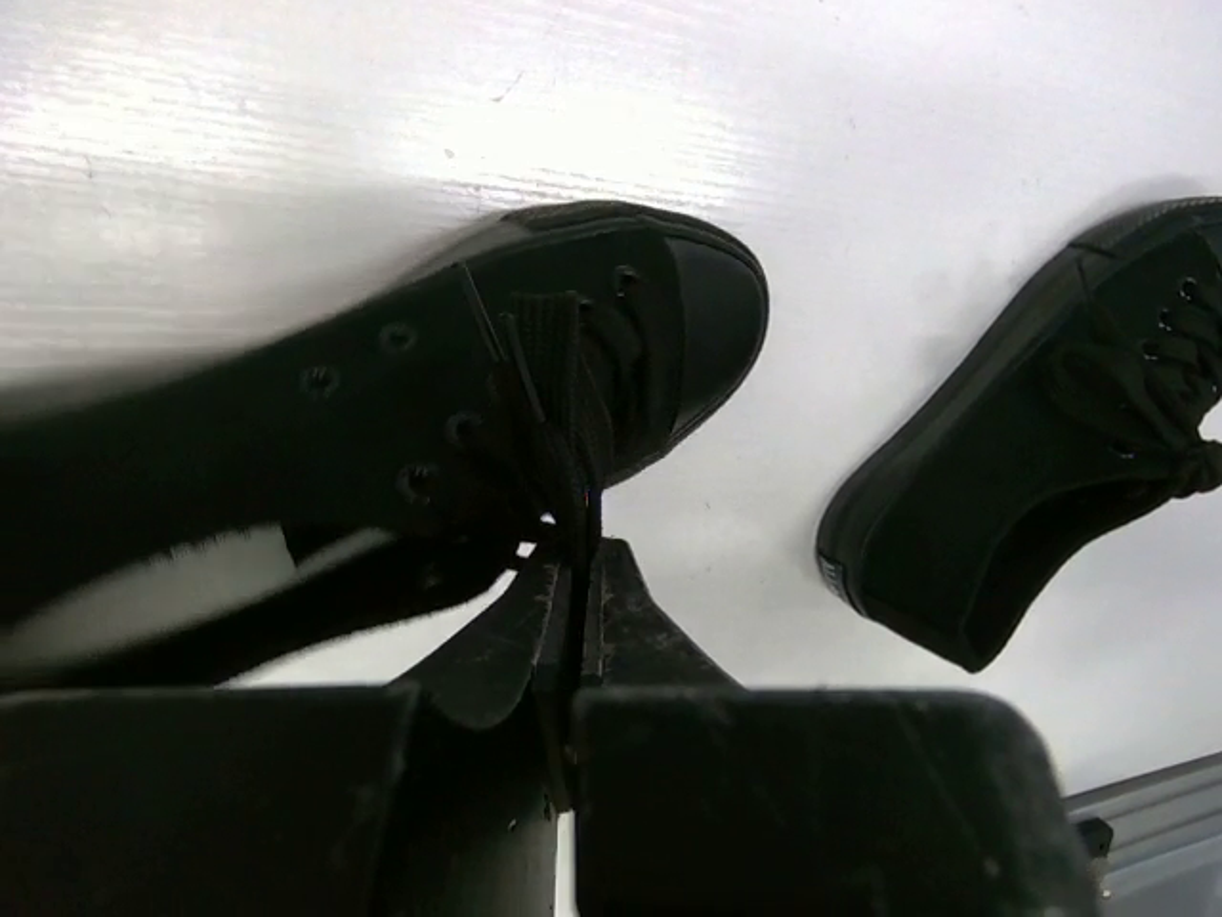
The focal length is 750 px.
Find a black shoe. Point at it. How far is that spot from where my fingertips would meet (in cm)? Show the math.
Where the fingertips would meet: at (586, 550), depth ≈ 14.9 cm
Black shoe: at (1058, 434), depth ≈ 27.9 cm
Ahead = object depth - fingertip depth = 27.9 - 14.9 = 13.0 cm
Right of the fingertips ≈ 17.2 cm
Down from the fingertips ≈ -2.9 cm
Total distance = √(ahead² + right² + down²) = √(13.0² + 17.2² + (-2.9)²) = 21.8 cm
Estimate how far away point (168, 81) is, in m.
0.19
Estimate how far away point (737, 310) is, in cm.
24.9
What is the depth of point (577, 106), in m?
0.23
